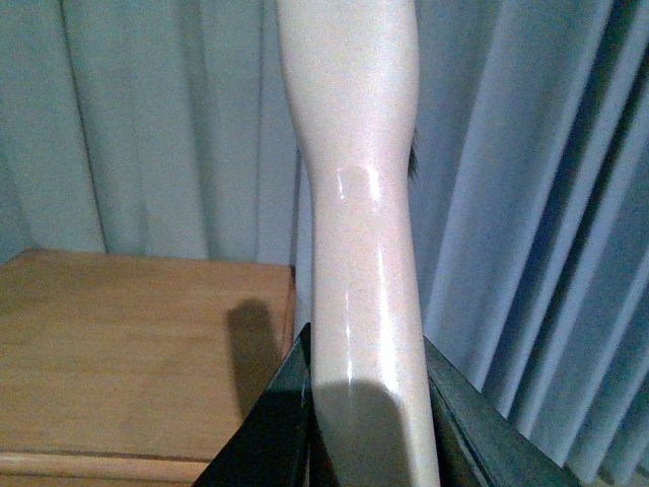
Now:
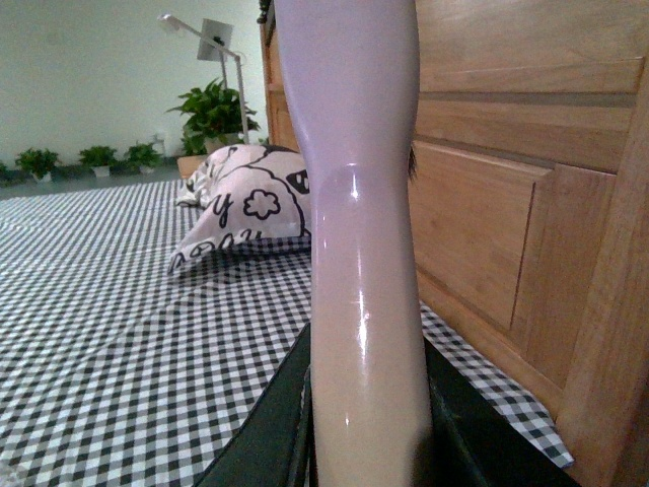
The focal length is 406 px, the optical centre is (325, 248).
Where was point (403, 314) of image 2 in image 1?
moved
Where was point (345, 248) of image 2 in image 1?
moved
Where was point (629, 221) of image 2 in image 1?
out of view
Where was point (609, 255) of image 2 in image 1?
out of view
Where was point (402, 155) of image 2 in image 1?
moved
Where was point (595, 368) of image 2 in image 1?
out of view
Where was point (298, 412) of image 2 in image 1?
on the gripper
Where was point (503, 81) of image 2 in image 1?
out of view
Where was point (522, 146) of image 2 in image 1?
out of view
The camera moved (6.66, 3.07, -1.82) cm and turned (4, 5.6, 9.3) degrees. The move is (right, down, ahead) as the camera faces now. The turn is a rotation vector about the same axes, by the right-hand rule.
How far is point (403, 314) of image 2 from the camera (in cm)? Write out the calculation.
In image 1: it moved, so can't triangulate
Depth ≈ 7.9 cm
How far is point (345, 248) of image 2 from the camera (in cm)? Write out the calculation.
In image 1: it moved, so can't triangulate
Depth ≈ 8.6 cm
